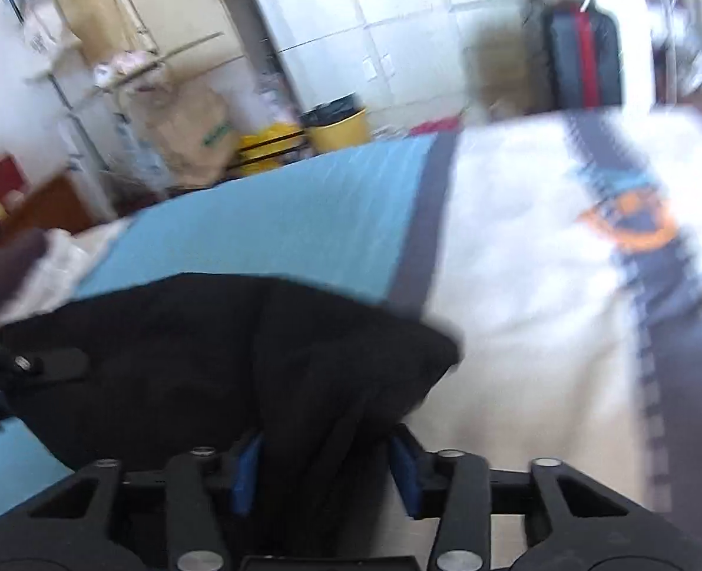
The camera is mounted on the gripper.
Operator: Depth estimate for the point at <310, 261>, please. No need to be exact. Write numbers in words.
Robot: Thirty-eight centimetres.
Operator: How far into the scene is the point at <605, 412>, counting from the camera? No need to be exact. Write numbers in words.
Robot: Nineteen centimetres.
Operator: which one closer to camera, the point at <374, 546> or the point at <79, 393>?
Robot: The point at <374, 546>.
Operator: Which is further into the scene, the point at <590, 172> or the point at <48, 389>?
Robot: The point at <590, 172>.
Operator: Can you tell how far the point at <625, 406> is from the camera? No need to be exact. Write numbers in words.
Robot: Nineteen centimetres.
